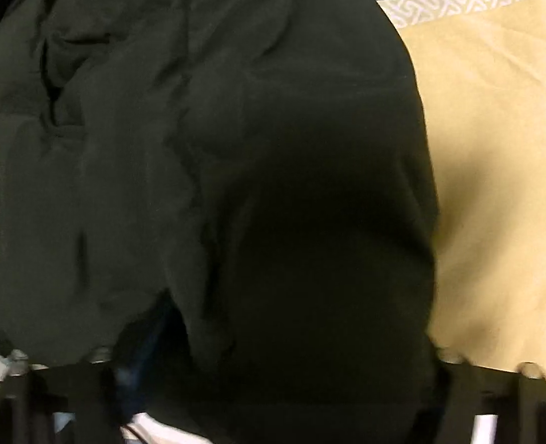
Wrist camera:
- The point at column 355, row 297: less than 20 centimeters from camera? (yes/no)
= yes
- What is the depth value of the point at column 222, row 47, in centimetres?
= 10.0
- Looking at this photo, what's the depth of the point at column 351, row 331, in centimetres?
= 7.2
- What's the distance to the point at column 356, row 375 from the camera position, in centimetres?
= 6.5
- Depth to the point at column 289, row 98, please. In centimetres, please.
= 9.3
- Checking: how far is the point at column 304, row 201 from my camera right now, in centimetres?
= 8.8
- So how far away from us is the point at column 362, row 125 in this picture, in centimetres?
= 8.8
